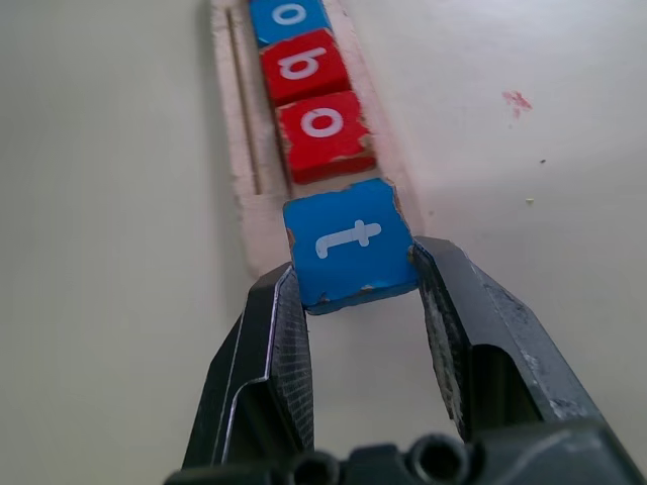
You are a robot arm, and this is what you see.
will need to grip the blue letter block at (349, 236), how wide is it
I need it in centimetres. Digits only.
3.0
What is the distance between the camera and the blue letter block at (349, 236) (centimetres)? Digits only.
10.1
